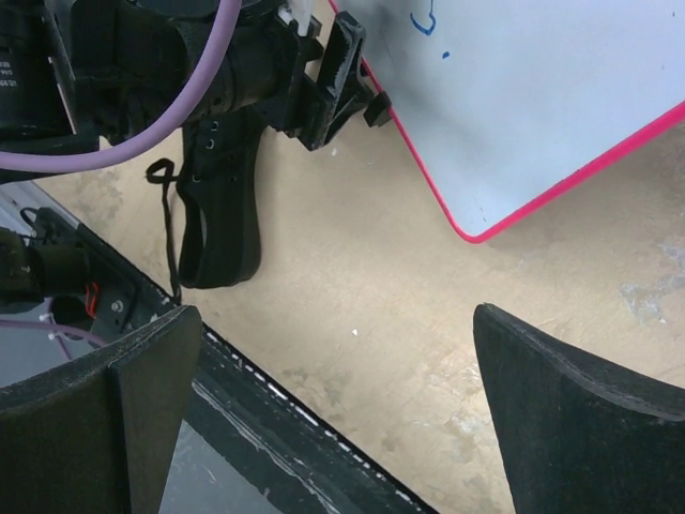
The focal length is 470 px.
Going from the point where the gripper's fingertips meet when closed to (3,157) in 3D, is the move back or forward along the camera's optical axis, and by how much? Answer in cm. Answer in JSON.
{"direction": "forward", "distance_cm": 5.3}

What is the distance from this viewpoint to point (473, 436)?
1.274ft

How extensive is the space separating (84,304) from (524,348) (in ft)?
1.951

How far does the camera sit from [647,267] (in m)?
0.324

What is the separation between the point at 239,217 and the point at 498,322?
13.38 inches

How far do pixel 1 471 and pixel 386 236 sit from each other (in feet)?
1.174

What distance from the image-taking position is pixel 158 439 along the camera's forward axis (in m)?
0.114

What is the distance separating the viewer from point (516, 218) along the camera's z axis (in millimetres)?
279

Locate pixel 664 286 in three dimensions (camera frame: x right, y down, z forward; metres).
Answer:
(0.224, 0.020, 0.320)

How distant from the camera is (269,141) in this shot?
0.449m

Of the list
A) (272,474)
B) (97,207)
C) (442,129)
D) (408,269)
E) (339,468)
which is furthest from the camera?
(97,207)

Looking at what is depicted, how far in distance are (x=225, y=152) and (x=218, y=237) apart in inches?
2.98

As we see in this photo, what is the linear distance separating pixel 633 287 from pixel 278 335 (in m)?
0.309

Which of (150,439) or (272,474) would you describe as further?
(272,474)

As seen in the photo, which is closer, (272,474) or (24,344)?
(272,474)

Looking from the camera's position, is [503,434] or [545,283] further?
[545,283]

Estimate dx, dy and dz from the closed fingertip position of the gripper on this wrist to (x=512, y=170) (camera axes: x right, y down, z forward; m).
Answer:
(0.099, -0.067, 0.116)

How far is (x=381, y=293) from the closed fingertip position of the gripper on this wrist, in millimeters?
267

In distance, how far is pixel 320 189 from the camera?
43.0cm

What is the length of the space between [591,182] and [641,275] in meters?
0.074

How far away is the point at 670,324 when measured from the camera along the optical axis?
1.052ft

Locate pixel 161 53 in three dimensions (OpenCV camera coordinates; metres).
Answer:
(-0.085, -0.095, 0.217)

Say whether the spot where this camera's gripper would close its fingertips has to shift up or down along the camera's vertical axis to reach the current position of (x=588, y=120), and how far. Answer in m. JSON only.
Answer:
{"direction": "up", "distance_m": 0.076}

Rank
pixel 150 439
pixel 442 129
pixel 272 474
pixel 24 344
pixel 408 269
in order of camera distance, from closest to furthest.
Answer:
pixel 150 439 < pixel 442 129 < pixel 408 269 < pixel 272 474 < pixel 24 344

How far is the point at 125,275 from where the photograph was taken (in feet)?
1.784

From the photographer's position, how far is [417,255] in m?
0.395

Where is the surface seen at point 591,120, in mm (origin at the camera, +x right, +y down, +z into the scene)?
(106, -58, 198)
